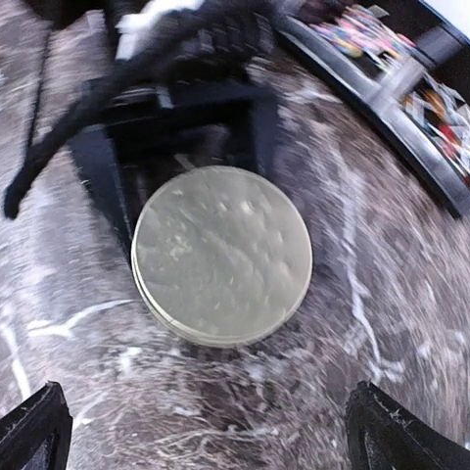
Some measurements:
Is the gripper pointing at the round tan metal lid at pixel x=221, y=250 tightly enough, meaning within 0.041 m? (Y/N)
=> Y
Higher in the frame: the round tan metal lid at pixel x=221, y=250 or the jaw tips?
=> The round tan metal lid at pixel x=221, y=250.
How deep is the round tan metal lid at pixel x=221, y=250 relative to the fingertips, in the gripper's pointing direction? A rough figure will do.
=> Approx. 7 cm.
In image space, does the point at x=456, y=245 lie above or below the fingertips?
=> Above.
